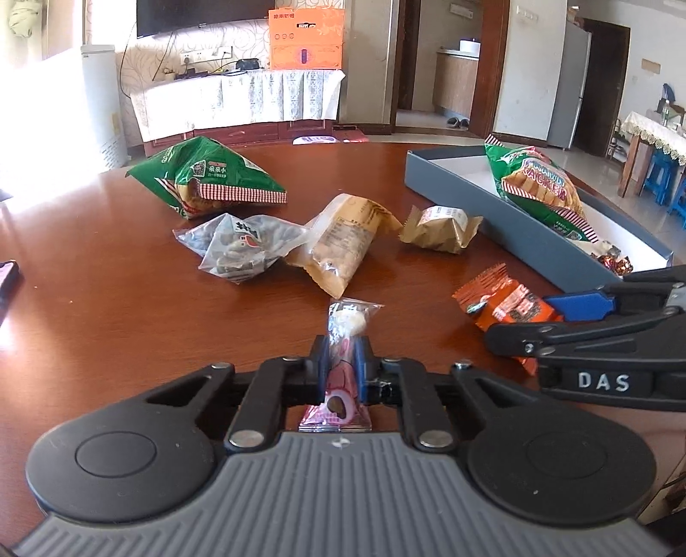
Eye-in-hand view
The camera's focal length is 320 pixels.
(1) The gold-brown packet at (437, 229): how long?
Solution: 5.9cm.
(2) Please compute the straight-line distance between the tan packet at (347, 244) and the green snack bag at (206, 176).
Solution: 13.3cm.
